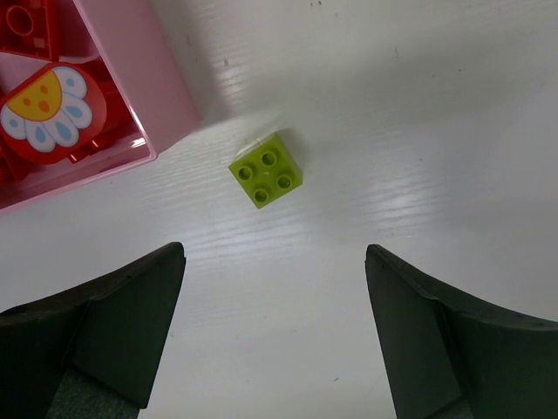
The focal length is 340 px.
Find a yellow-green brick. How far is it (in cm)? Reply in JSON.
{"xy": [266, 172], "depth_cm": 19.7}
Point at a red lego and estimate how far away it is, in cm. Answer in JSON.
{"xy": [68, 113], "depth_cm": 16.9}
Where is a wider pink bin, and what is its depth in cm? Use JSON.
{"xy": [119, 30], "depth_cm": 13.9}
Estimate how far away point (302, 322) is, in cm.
26.4
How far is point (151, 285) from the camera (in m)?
0.11
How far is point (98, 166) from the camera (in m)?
0.20
